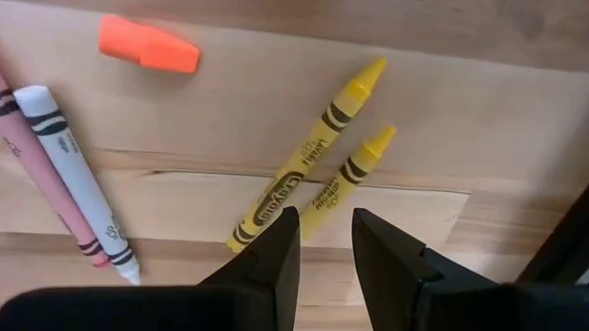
i need the depth for the orange eraser chip seen at column 148, row 46
A. 1.7 in
B. 3.3 in
Answer:
B.
How distant is the spot at column 277, row 93 from the orange eraser chip seen at column 148, row 46?
A. 1.5 in
B. 2.4 in
Answer:
A.
Range to the pink crayon seen at column 32, row 153?
A. 0.5 in
B. 1.0 in
C. 2.0 in
D. 3.9 in
Answer:
D.
Which has the larger depth value, the spot at column 500, row 214 or the spot at column 277, row 93?
A. the spot at column 500, row 214
B. the spot at column 277, row 93
Answer:
A.
Am I right that the spot at column 215, row 235 is closer to the camera than the white crayon seen at column 77, row 177, or not?
A. No
B. Yes
Answer:
A.
Is the spot at column 154, row 29 at a shallower depth than the spot at column 50, row 207?
A. No
B. Yes
Answer:
B.
Compute the depth of the spot at column 441, row 154 in camera coordinates.
A. 2.4 in
B. 8.5 in
C. 1.3 in
D. 4.5 in
Answer:
D.
